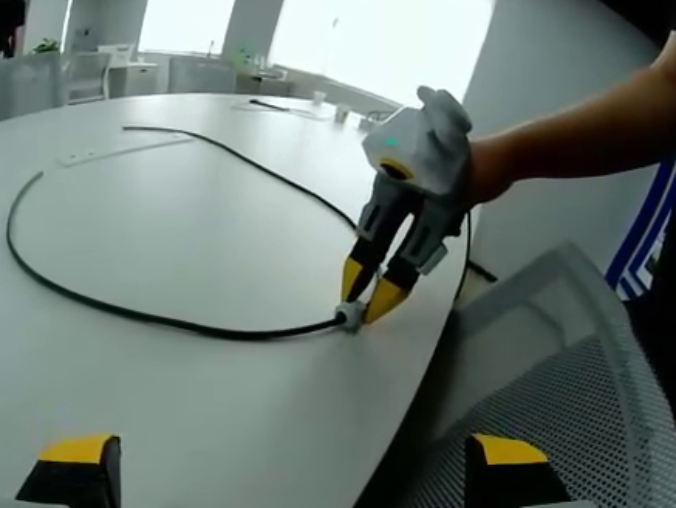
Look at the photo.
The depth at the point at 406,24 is 82.2 inches.
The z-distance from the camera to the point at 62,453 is 2.3 inches.
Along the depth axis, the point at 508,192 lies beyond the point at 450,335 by 70.9 inches.
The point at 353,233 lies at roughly 18.1 inches from the camera.
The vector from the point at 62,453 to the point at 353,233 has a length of 16.7 inches.
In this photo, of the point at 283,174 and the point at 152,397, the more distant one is the point at 283,174.
